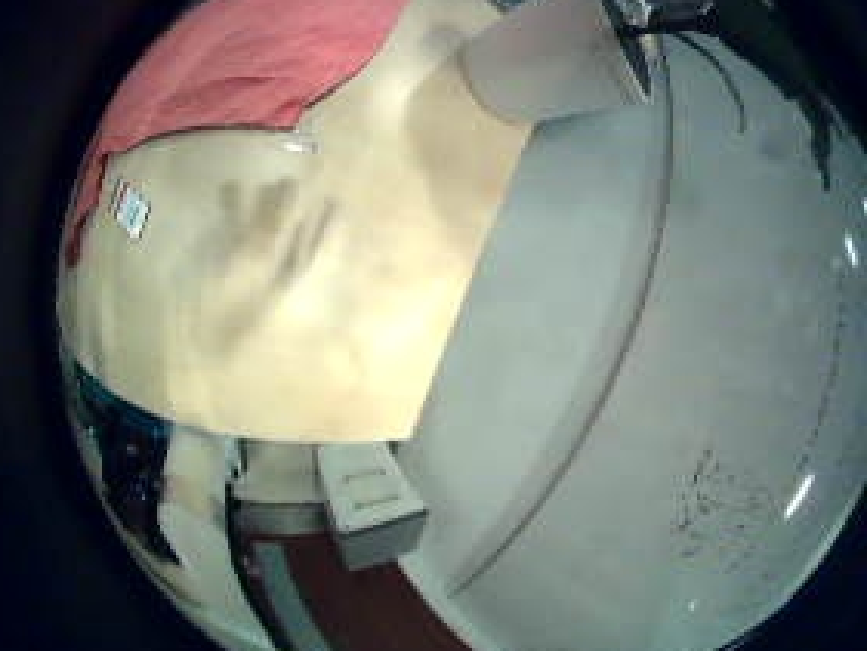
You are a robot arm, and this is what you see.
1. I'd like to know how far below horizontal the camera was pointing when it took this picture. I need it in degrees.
53
